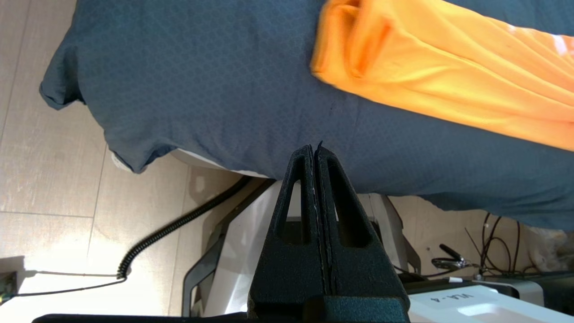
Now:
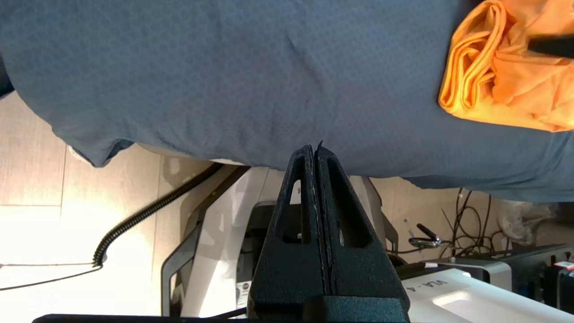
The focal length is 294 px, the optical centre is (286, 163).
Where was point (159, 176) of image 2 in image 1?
[185, 193]
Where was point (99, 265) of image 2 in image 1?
[123, 277]
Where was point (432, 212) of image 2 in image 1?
[456, 239]
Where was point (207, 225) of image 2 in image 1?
[230, 238]
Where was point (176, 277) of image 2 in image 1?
[196, 291]
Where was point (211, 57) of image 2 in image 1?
[248, 65]
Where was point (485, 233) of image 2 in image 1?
[516, 268]
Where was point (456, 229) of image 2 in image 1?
[483, 260]
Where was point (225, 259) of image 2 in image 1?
[245, 272]
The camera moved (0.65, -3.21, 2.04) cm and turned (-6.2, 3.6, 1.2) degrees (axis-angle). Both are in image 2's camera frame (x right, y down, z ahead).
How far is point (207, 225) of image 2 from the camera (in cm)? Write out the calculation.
In image 1: (230, 238)
Lens distortion: small
With the camera's turn undone = (230, 238) rotated by (6.2, -3.6, -1.2) degrees = (213, 207)
Parallax in y = 207 − 225 = -18 px
Pixels from centre = 207 − 163 = 44 px
Depth = (focal length × move down − pixels from centre × move ahead) / parallax = (294 × (-3.21) − 44 × 2.04) / (-18) = (-943.74 − 89.76) / (-18) = -1033.5 / (-18) = 57.4 cm
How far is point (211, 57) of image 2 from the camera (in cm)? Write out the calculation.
In image 1: (248, 65)
Lens distortion: small
With the camera's turn undone = (248, 65) rotated by (6.2, -3.6, -1.2) degrees = (224, 28)
Parallax in y = 28 − 57 = -29 px
Pixels from centre = 28 − 163 = -135 px
Depth = (focal length × move down − pixels from centre × move ahead) / parallax = (294 × (-3.21) − (-135) × 2.04) / (-29) = (-943.74 − (-275.4)) / (-29) = -668.34 / (-29) = 23.0 cm
